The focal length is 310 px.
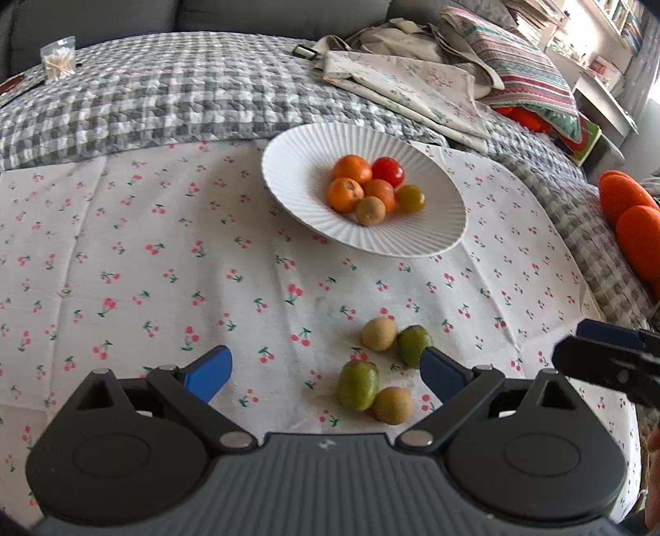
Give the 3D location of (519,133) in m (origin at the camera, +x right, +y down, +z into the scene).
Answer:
(0.437, -0.323, 0.538)

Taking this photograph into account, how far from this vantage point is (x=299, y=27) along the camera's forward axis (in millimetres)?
607

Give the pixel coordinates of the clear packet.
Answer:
[59, 58]

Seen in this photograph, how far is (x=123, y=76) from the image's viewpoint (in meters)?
0.29

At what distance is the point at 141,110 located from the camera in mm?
290

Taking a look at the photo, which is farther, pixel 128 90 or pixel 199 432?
pixel 128 90

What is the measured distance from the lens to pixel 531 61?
0.49m

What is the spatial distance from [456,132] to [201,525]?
55.1 cm

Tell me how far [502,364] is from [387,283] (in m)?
0.14

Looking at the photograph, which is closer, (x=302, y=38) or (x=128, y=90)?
(x=128, y=90)

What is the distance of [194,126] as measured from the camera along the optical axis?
31.7cm

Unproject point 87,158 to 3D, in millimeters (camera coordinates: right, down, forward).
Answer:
(-299, -149, 277)

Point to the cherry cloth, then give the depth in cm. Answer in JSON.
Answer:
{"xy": [165, 268], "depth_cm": 23.1}

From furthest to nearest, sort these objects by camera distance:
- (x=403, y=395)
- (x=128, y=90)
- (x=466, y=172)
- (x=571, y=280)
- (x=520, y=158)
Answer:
(x=520, y=158) → (x=466, y=172) → (x=571, y=280) → (x=128, y=90) → (x=403, y=395)

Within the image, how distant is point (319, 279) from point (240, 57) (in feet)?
1.40

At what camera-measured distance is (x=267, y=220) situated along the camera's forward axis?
279mm

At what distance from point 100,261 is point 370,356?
24.4 cm

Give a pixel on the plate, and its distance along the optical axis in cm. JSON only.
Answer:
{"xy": [297, 165], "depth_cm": 30.9}

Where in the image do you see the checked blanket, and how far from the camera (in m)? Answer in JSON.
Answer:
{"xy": [165, 91], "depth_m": 0.302}

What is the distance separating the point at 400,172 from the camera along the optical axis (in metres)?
0.32

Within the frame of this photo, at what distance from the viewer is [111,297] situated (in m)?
0.20
